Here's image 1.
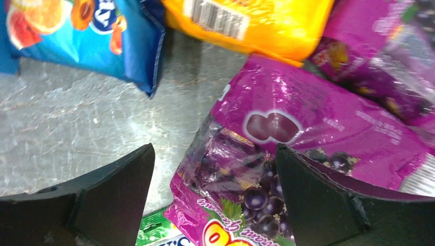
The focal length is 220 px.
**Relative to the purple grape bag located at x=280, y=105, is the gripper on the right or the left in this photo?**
left

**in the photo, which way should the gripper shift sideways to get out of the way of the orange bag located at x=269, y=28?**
left

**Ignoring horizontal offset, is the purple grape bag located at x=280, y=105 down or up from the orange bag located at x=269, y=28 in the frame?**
down

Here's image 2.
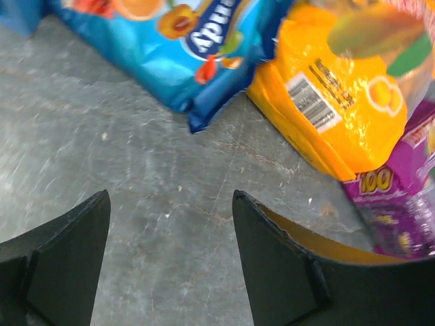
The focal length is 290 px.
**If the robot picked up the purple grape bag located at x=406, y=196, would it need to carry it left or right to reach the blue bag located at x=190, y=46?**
left

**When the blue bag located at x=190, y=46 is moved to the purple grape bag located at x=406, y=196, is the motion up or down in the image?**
down

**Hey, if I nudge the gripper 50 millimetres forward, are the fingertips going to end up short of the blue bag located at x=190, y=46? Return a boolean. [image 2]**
true

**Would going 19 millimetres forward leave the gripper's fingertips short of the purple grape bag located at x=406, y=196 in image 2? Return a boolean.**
true

